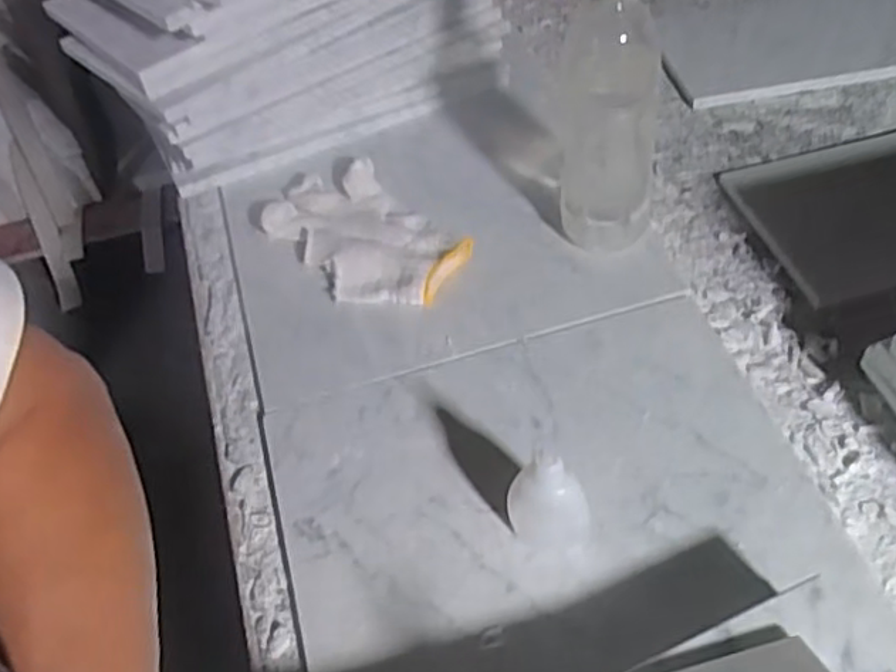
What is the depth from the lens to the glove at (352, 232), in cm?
61.2
